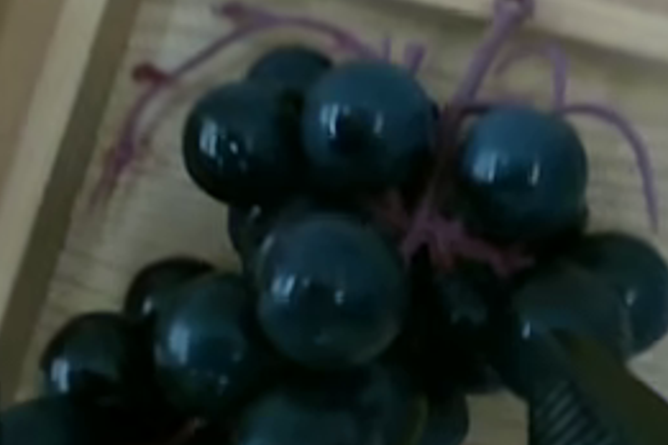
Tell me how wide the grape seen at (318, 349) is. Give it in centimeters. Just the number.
2.1
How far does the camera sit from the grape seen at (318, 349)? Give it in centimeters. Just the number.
13.3
